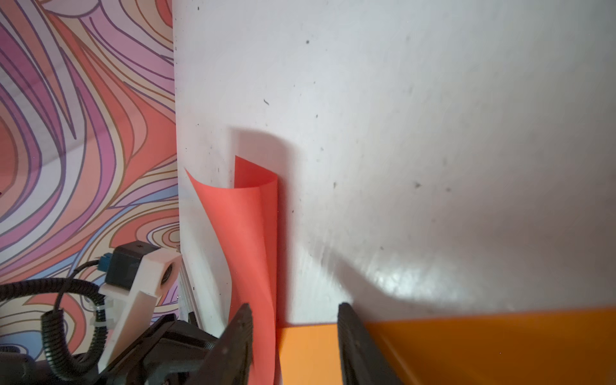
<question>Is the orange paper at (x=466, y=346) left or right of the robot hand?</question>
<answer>Right</answer>
